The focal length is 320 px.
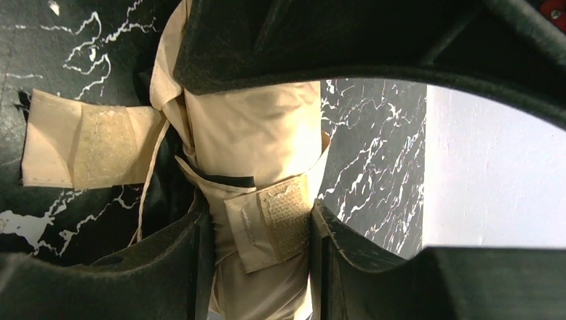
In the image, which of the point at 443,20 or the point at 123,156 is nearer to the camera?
the point at 443,20

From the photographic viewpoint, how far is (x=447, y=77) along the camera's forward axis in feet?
0.236

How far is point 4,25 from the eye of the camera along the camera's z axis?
3.34 inches

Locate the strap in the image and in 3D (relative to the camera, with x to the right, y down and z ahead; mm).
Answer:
[89,148], at (-63, -4, 101)

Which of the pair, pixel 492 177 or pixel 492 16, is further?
pixel 492 177

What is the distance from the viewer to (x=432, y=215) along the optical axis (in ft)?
2.187

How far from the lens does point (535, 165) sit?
1.742 feet

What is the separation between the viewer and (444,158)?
0.612m

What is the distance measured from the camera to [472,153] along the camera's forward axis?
581 millimetres

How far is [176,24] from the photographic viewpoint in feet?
0.356

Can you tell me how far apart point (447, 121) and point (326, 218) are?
562 millimetres

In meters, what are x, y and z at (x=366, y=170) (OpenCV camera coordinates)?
(0.089, 0.011, 0.339)

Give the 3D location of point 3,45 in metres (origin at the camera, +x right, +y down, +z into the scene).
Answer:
(-0.076, -0.031, 0.085)

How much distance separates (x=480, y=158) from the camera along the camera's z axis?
575 millimetres

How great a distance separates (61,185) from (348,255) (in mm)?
90

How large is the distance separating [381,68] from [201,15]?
0.180ft

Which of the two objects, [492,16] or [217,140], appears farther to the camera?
[217,140]

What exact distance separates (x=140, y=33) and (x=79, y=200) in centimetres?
6.4
